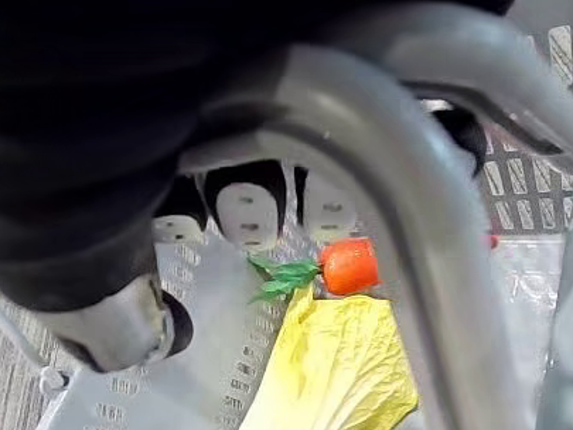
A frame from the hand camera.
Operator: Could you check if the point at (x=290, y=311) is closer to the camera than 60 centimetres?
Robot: yes
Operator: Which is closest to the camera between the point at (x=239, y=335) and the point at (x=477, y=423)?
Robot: the point at (x=477, y=423)
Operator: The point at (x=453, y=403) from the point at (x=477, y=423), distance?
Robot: 0.6 centimetres
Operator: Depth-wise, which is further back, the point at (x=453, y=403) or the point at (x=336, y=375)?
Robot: the point at (x=336, y=375)
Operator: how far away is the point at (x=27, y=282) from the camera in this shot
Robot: 6.2 centimetres
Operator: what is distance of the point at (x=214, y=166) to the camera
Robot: 6.8 centimetres
